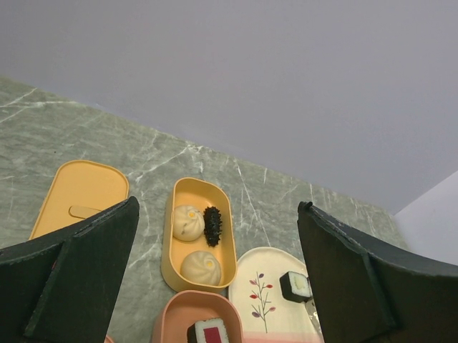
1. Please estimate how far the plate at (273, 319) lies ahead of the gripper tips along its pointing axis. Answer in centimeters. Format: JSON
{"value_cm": 1.5}
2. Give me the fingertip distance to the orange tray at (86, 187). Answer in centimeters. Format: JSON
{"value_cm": 33.4}
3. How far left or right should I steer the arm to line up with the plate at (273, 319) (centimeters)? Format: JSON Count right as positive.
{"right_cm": 7.3}
